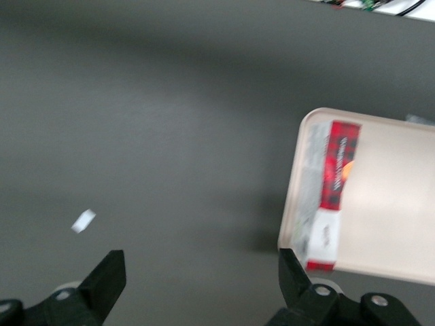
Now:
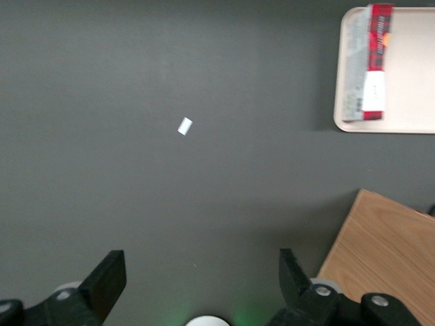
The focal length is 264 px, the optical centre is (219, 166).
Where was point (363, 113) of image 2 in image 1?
[308, 261]
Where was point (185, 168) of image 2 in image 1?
[76, 277]
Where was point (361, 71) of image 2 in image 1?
[314, 200]
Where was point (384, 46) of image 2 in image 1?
[343, 178]
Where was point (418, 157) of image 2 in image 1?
hidden
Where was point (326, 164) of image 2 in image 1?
[263, 298]
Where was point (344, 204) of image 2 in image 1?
out of view
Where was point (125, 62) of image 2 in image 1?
[13, 131]
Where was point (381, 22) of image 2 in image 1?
[343, 146]
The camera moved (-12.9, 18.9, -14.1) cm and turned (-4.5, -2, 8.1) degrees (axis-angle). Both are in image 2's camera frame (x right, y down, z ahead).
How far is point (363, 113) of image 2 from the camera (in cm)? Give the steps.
Same point in image 1: (308, 261)
Lens distortion: small
Corrected for the turn = (308, 261) rotated by (4.5, 2, -8.1) degrees = (327, 225)
Disparity in y = 225 − 113 = 112 px
Pixels from centre = 225 − 166 = 59 px
Depth = (focal length × move down − pixels from centre × move ahead) / disparity = (264 × 18.9 − 59 × (-14.1)) / 112 = (4989.6 − (-831.9)) / 112 = 5821.5 / 112 = 52.0 cm
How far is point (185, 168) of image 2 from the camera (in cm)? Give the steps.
Same point in image 1: (76, 277)
Lens distortion: small
Corrected for the turn = (76, 277) rotated by (4.5, 2, -8.1) degrees = (107, 269)
Disparity in y = 269 − 168 = 101 px
Pixels from centre = 269 − 166 = 103 px
Depth = (focal length × move down − pixels from centre × move ahead) / disparity = (264 × 18.9 − 103 × (-14.1)) / 101 = (4989.6 − (-1452.3)) / 101 = 6441.9 / 101 = 63.8 cm
